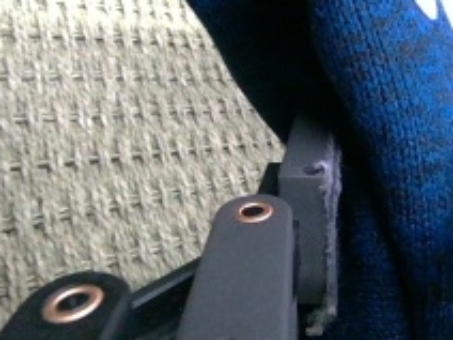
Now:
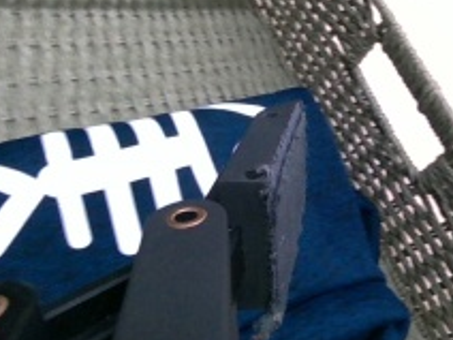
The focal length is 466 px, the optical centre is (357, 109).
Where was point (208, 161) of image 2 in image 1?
hidden
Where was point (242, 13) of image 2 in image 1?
out of view
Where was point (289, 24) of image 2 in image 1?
out of view
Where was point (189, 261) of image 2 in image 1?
on the gripper
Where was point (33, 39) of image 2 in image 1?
out of view
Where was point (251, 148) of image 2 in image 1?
on the gripper
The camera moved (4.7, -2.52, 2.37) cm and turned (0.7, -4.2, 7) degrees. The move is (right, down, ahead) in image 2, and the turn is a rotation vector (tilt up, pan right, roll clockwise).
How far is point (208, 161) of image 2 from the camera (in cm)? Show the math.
In image 1: hidden, so can't triangulate
Depth by eye ≈ 23.2 cm
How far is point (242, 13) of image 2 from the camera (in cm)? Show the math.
In image 1: out of view, so can't triangulate
Depth by eye ≈ 38.4 cm
